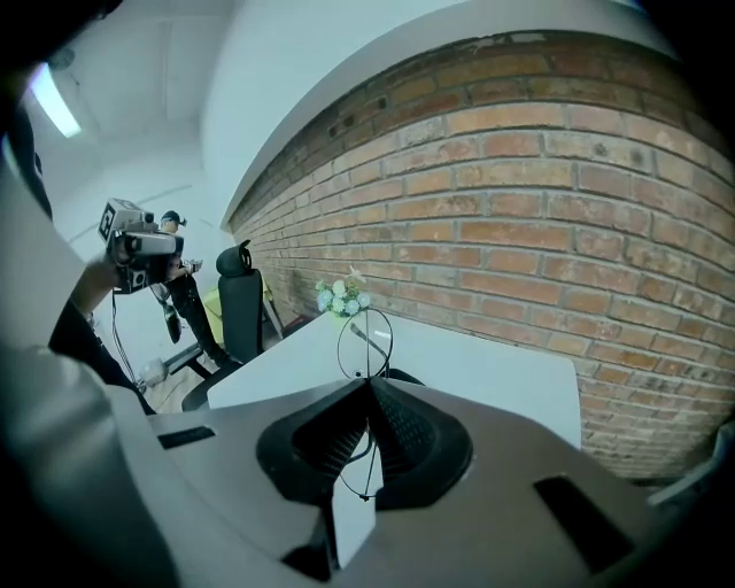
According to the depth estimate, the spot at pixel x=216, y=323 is 130.4 centimetres from the camera.
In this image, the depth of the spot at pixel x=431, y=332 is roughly 48.9 centimetres.
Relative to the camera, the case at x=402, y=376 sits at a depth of 32.6 centimetres.
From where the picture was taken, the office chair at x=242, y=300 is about 76.2 centimetres away.
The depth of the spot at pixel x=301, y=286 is 103.0 centimetres.
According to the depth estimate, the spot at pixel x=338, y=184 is 51.5 centimetres from the camera.
